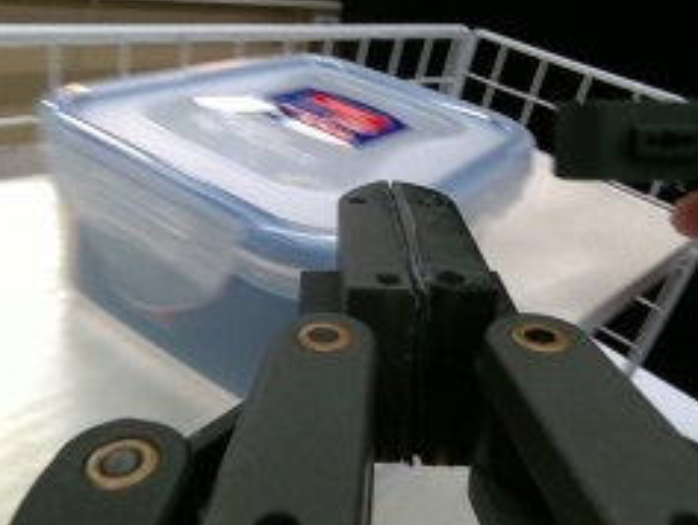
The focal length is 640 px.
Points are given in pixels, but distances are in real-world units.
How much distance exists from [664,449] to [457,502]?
1.117 feet

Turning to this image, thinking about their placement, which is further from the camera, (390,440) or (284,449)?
(390,440)

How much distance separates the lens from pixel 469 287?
0.289 feet

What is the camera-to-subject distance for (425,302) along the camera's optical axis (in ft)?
0.289

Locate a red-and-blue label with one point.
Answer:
(340, 113)

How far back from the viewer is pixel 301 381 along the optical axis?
69 mm

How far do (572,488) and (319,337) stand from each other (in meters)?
0.034

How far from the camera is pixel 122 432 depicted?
63 millimetres

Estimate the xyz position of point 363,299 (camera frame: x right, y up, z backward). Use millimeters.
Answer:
(2, -5, -87)

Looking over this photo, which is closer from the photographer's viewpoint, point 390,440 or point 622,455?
point 622,455

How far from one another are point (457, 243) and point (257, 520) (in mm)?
64

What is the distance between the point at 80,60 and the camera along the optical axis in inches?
56.83

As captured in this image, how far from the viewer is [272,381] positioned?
69mm

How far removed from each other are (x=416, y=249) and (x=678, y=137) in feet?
0.327

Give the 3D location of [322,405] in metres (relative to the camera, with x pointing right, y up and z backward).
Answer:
(-0.003, -0.014, -0.065)

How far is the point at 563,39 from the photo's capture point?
1244 millimetres

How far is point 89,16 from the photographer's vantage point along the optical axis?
1389 millimetres
